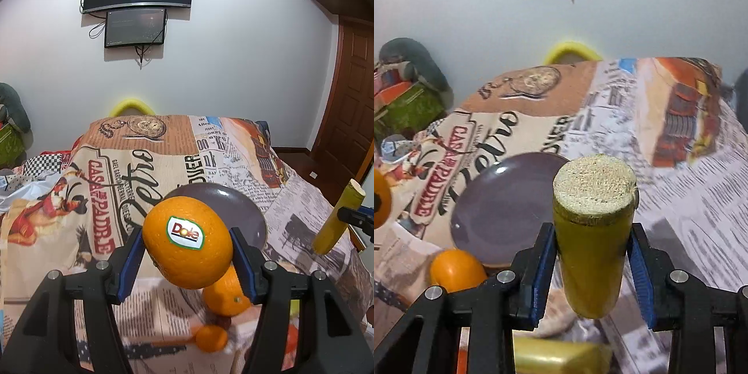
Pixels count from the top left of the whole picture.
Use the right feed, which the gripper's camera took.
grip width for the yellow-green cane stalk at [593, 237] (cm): 3.1
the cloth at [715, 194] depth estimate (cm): 27.8
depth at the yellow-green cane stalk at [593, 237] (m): 0.092
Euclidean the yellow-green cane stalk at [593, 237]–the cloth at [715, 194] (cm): 24.4
